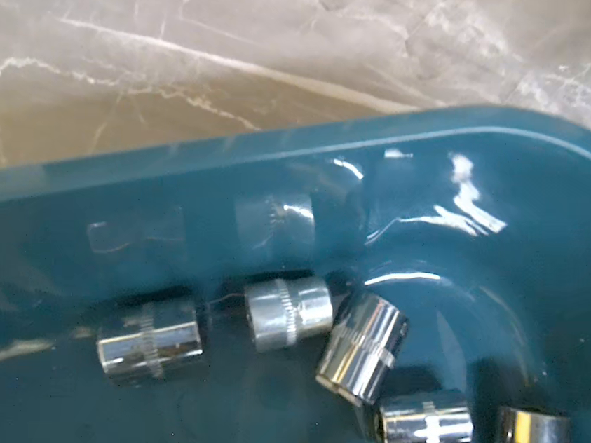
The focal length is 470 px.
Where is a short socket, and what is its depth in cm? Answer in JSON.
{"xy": [289, 311], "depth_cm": 12.6}
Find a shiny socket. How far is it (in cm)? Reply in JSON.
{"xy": [149, 341], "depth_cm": 11.9}
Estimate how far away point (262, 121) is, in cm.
15.1
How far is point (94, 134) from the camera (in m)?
0.145
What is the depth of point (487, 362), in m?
0.145
